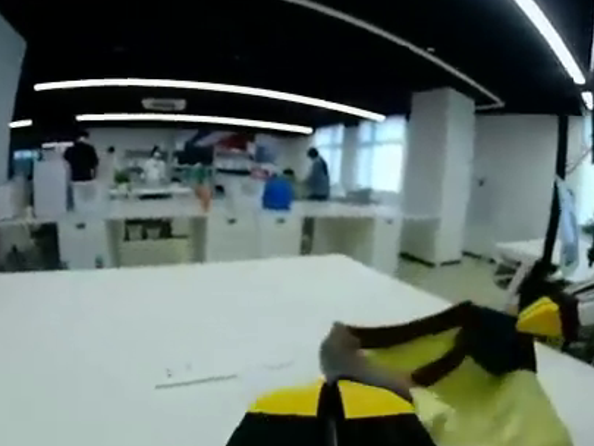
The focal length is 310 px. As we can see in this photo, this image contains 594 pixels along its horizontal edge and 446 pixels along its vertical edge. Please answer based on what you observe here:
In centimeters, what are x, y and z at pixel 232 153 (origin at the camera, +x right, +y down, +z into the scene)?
(-121.8, -131.3, 567.1)

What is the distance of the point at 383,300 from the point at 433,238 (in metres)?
3.456

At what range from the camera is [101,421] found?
0.937 ft

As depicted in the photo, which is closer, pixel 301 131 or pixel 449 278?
pixel 449 278

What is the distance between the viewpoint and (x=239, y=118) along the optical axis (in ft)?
18.300

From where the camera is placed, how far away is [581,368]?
0.381 meters

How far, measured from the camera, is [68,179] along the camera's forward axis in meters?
1.818

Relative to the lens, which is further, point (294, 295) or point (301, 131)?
point (301, 131)

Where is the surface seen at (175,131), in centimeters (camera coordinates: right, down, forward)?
(-231.4, -175.6, 541.0)

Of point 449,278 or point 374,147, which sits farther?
point 374,147

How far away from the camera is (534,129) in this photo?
3.386 meters

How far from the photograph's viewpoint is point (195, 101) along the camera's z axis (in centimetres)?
517.7

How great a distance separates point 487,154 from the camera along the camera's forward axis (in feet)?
13.383

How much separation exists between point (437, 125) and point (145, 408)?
4378 millimetres

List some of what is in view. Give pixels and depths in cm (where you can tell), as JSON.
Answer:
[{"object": "white table", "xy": [66, 389]}, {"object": "yellow garment", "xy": [492, 396]}, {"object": "monitor stand", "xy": [565, 234], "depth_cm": 59.6}]

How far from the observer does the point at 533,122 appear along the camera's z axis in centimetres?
339.4

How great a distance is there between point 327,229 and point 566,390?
3293 mm

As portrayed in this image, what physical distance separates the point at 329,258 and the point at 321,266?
4.03 inches
